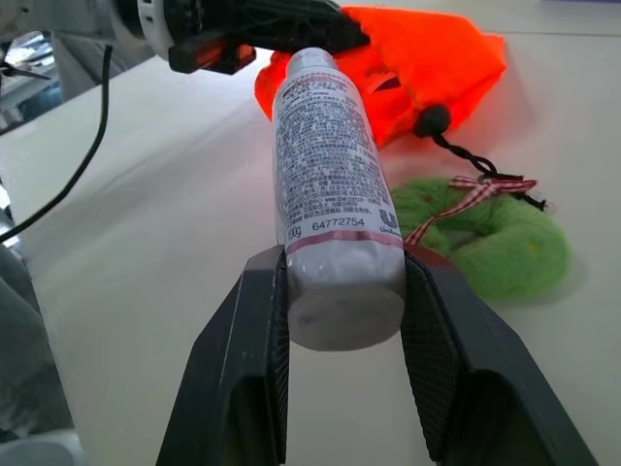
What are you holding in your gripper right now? I am holding a white bottle-like container with small printed text on it.
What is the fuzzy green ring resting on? The fuzzy green ring is resting on a white surface.
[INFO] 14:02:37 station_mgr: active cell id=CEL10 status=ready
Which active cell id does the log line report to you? The active cell id is CEL10.
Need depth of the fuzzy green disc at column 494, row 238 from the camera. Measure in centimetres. 15.0 cm
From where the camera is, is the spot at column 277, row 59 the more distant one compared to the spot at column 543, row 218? yep
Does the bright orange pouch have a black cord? Yes, it does.
